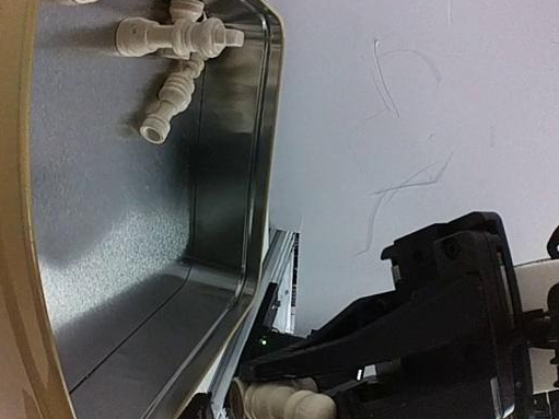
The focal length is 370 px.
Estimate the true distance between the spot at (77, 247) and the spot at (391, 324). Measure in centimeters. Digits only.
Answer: 13
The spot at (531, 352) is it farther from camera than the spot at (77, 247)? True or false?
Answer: False
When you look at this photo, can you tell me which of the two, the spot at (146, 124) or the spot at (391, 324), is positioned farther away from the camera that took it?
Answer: spot at (146, 124)
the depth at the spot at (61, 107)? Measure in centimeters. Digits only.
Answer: 12
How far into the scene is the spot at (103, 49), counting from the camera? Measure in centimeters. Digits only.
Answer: 14
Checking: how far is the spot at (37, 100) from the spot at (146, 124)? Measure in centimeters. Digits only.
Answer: 6
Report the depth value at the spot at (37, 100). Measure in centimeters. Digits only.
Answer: 11
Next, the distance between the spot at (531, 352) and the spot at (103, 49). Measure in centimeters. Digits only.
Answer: 21
